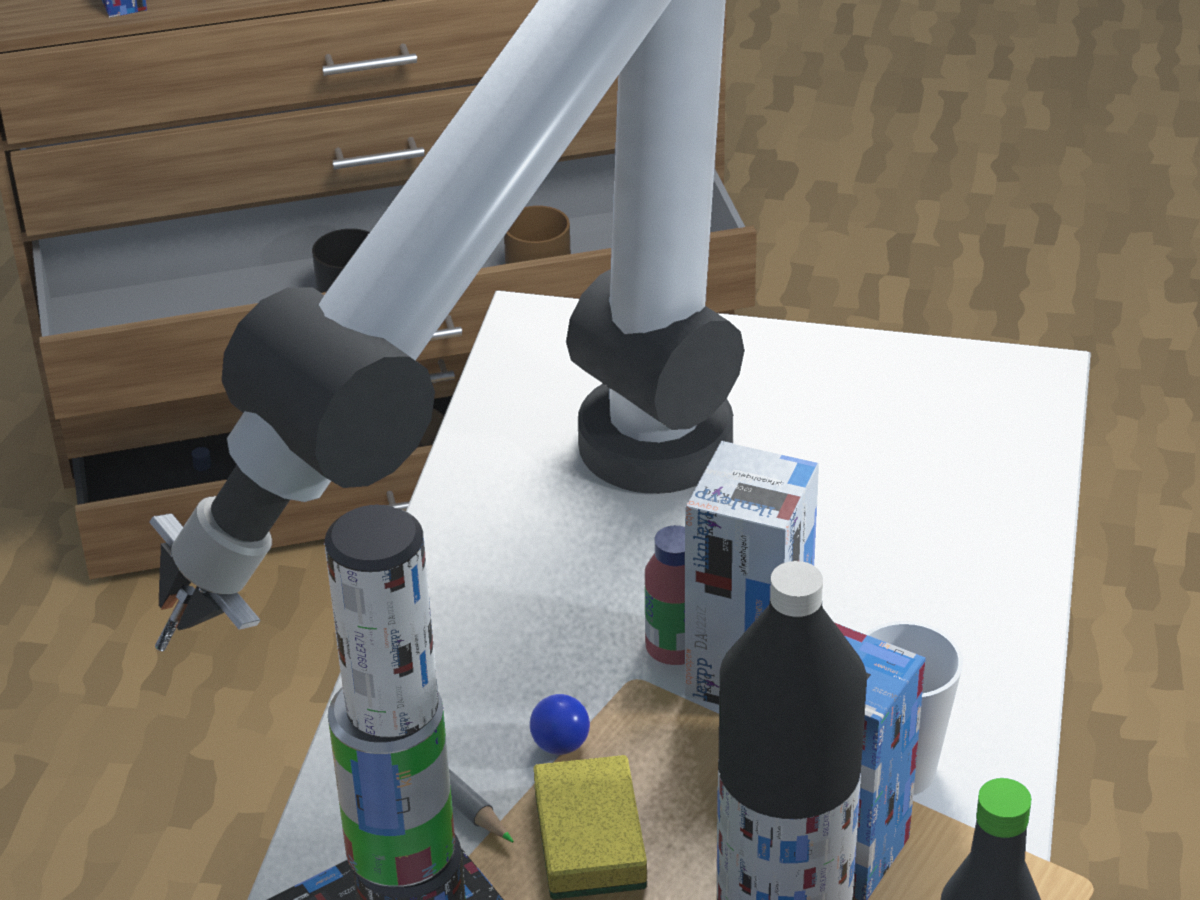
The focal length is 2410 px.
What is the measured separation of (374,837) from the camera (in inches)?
54.97

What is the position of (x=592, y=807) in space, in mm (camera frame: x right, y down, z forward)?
(-5, 243, 1632)

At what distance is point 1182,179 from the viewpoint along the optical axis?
3.589 meters

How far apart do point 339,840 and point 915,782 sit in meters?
0.399

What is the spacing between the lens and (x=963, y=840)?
163.8 cm

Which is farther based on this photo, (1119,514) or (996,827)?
(1119,514)

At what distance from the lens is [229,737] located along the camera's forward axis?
273.9cm

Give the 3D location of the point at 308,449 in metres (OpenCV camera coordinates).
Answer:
(-0.186, 0.000, 1.534)

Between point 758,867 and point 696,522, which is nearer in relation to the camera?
point 758,867

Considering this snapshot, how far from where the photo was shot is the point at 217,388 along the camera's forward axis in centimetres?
279.4

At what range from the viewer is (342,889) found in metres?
1.584

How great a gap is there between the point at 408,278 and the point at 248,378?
0.403 ft

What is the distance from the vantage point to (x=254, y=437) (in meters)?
1.577

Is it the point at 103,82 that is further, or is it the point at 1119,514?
the point at 1119,514

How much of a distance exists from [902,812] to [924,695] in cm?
8.0

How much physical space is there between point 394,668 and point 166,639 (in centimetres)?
41.7

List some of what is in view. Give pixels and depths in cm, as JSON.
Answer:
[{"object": "marker", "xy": [475, 807], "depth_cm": 164.8}, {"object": "sponge", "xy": [590, 827], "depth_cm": 161.8}]

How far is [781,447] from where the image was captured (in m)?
1.970
